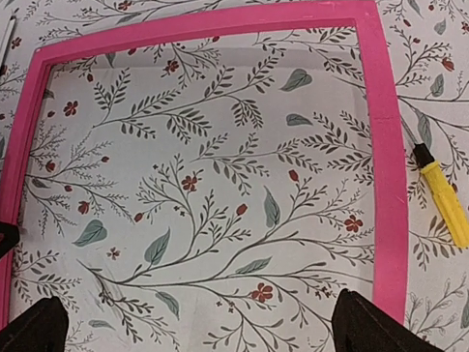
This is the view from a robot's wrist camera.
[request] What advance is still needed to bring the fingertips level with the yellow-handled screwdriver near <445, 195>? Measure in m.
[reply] 0.116 metres more.
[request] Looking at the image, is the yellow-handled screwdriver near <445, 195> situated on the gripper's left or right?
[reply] Right, I think.
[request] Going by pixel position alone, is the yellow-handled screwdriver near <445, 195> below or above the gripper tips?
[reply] In the photo, the yellow-handled screwdriver near <445, 195> is above the gripper tips.
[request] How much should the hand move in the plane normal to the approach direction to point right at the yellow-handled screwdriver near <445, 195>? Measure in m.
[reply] Move 0.207 metres right and 0.039 metres down.
